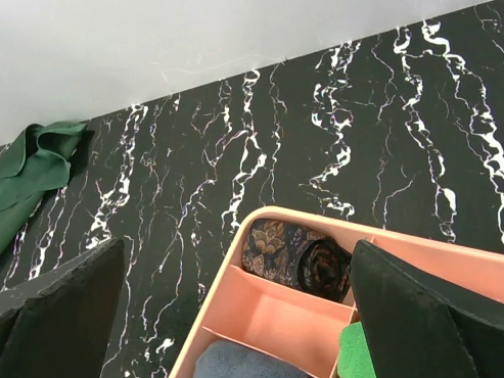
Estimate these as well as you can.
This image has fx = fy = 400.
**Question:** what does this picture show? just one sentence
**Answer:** it shows a gripper's view of a pinkish divided tray holding a few items on a black, white-veined surface, with a dark green cloth nearby.

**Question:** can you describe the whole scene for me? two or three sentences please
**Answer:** a salmon-pink tray with compartments sits on a black surface with white marble-like veins, in front of a plain pale wall. inside it are a rolled-up black patterned item, something grey-blue and something bright green. a dark green cloth lies off to the left, and two dark gripper fingers poke in from the sides.

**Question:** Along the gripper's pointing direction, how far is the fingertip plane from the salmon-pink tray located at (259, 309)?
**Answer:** 9.4 centimetres

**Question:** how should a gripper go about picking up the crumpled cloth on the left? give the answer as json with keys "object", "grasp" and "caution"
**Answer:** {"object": "dark green cloth", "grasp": "pinch a raised fold from above and lift slowly", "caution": "it's soft and partly out of view, so move the camera to see the rest of it first"}

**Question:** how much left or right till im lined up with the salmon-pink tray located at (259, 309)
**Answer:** Right by 2.5 centimetres

